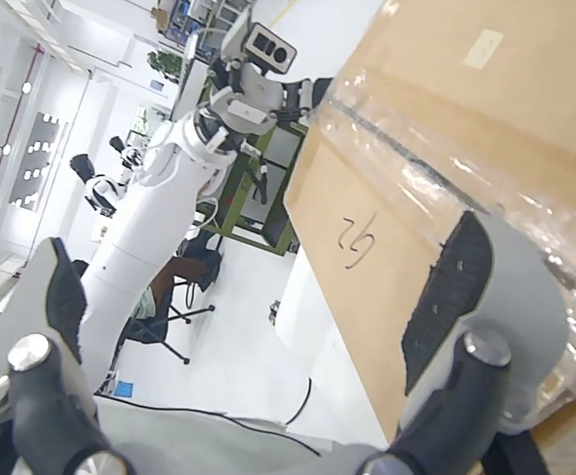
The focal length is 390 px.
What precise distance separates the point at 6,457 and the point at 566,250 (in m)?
0.176

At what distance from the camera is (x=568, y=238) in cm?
14.4

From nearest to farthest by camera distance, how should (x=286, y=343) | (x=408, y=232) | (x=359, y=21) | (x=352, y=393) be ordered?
(x=408, y=232) → (x=352, y=393) → (x=286, y=343) → (x=359, y=21)

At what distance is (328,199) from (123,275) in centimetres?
32.4

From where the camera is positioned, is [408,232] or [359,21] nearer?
[408,232]

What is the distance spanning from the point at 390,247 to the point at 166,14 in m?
6.375

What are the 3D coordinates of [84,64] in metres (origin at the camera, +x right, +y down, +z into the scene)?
(-3.272, -2.764, 5.720)

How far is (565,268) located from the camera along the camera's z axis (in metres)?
0.141

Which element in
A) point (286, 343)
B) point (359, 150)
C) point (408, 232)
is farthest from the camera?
point (286, 343)

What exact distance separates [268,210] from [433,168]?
1.975 metres

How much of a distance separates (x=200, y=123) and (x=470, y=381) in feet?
1.370

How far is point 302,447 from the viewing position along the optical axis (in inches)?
29.67

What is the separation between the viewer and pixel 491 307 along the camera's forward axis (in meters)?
0.078

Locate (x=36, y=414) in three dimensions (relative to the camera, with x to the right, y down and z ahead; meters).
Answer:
(-0.044, 0.031, 0.064)

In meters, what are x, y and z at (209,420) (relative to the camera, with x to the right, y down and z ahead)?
(-0.152, 0.343, 0.723)

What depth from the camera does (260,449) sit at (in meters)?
0.723

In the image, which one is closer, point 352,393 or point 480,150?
point 480,150

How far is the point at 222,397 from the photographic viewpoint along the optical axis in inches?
93.43

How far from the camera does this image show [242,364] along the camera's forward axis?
7.386ft

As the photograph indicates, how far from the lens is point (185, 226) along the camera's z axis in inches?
20.26

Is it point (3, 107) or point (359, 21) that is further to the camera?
point (3, 107)

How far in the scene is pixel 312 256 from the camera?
12.93 inches

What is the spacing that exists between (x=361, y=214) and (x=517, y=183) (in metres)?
0.116
